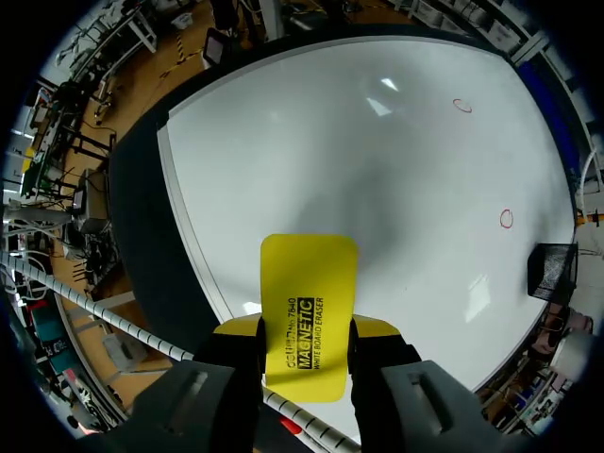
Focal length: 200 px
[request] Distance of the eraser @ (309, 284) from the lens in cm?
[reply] 8.9
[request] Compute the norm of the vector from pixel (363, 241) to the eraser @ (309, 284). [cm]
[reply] 9.4
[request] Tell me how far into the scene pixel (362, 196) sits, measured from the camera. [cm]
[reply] 16.9
